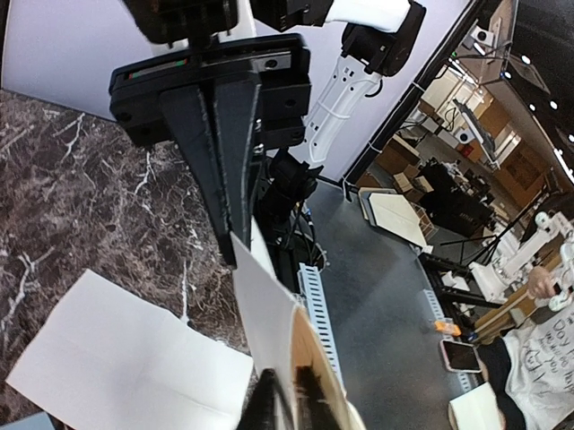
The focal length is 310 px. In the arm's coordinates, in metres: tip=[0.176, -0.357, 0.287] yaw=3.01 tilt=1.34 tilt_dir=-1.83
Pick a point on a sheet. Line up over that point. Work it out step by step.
Sheet: at (112, 362)
Spot straight below the gripper: (287, 379)
Gap right in the picture ~ -0.076 m
Gap up in the picture ~ 0.081 m
Picture right, in the arm's axes = (cos(yaw), sin(yaw)) = (cos(3.01), sin(3.01)) = (-0.991, 0.131)
Picture up, in the arm's axes = (-sin(yaw), cos(yaw)) = (-0.131, -0.991)
Move = gap right * picture right + gap up * picture up = -0.076 * (-0.991, 0.131) + 0.081 * (-0.131, -0.991) = (0.065, -0.090) m
Target = tip + move = (0.176, -0.357) + (0.065, -0.090) = (0.241, -0.447) m
Length of the move = sqrt(0.065**2 + (-0.090)**2) = 0.111 m
Lined up before the move (within 0.02 m)? 0.111 >= 0.02, so no
